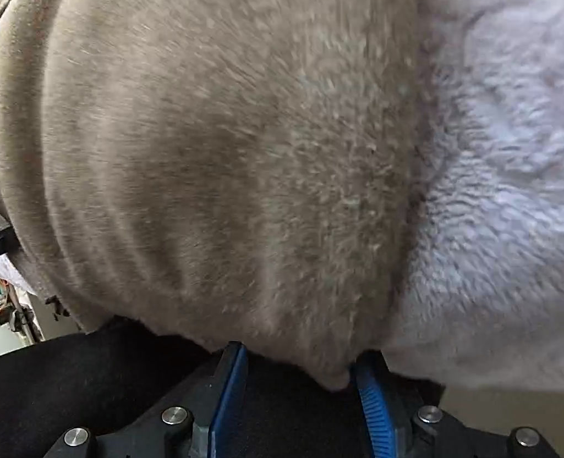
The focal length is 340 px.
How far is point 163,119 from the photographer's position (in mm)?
78

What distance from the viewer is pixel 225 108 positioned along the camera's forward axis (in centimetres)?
7.1

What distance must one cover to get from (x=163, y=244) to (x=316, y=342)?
55 millimetres

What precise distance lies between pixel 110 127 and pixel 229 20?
4.9cm

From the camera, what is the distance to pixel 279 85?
63 millimetres

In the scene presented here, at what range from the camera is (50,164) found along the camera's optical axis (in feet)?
0.361

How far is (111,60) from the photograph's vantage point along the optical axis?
8.0 cm

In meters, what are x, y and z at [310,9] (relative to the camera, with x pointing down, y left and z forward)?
(-0.041, -0.005, 0.053)

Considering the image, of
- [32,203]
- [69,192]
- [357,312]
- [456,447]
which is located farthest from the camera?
[32,203]

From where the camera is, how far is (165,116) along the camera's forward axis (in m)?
0.077

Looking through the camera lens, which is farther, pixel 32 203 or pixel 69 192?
pixel 32 203

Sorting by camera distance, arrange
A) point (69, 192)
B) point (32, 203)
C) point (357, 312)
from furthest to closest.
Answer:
point (32, 203) → point (69, 192) → point (357, 312)

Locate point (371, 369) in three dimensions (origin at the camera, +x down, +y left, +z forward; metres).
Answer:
(0.042, -0.027, 0.092)

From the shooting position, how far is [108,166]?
9.4cm

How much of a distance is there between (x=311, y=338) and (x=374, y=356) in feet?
0.075

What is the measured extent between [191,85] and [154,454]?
8.3 centimetres

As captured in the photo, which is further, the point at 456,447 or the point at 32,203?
the point at 32,203

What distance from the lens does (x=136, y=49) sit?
74mm

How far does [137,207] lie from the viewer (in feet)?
0.314

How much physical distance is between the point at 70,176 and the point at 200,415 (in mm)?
94

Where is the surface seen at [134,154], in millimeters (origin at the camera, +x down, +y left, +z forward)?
(-21, 41, 86)

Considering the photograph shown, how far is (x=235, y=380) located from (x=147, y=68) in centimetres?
8.9

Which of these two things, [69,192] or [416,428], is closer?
[416,428]
